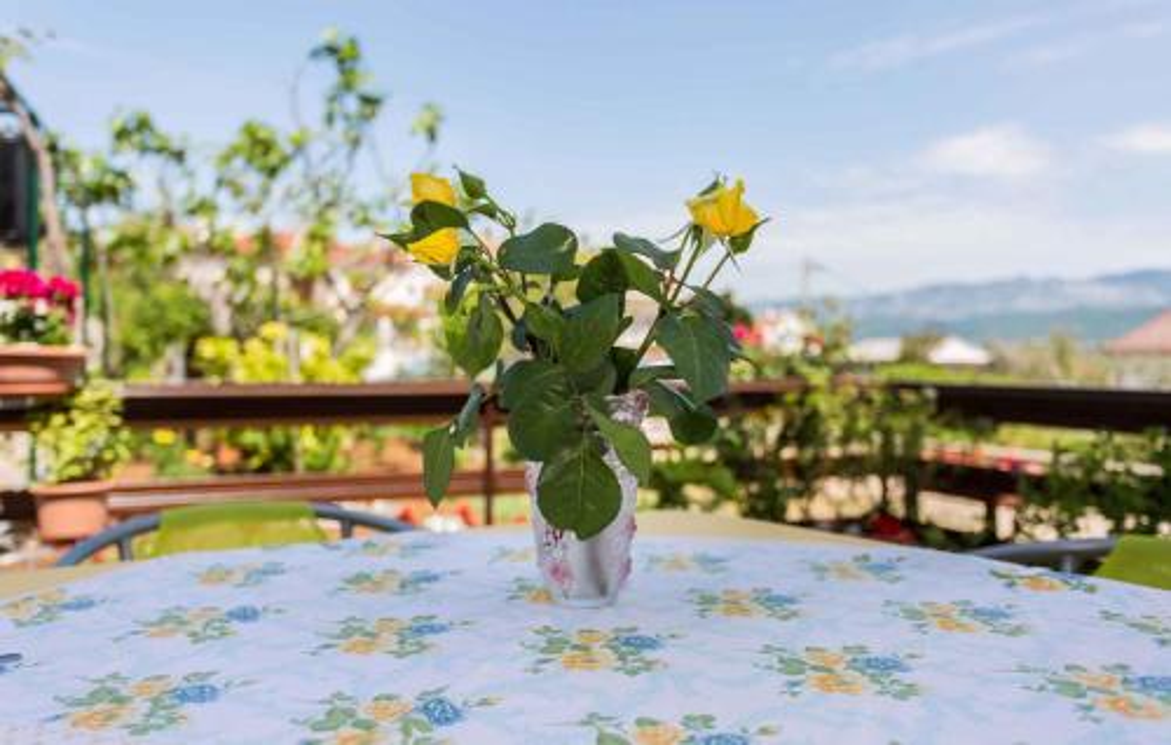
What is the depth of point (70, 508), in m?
3.193
